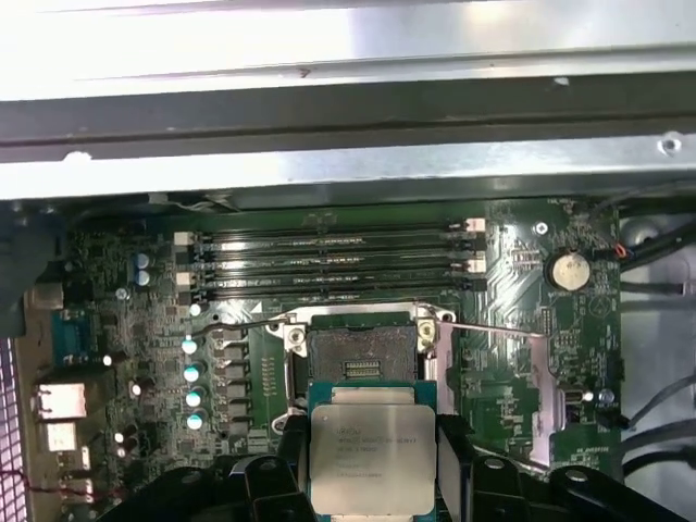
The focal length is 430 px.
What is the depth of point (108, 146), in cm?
8.3
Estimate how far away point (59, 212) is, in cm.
18.3
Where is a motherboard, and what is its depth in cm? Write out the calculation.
Position in the image: (201, 323)
Edge pixels: (55, 363), (619, 325)
Apparent size = √((619 - 55)² + (363 - 325)²) = 565 px
Real size ≈ 30.7 cm
Distance = focal length · real size / apparent size = 430 · 30.7 / 565 = 23.4 cm
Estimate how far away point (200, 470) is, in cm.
10.7
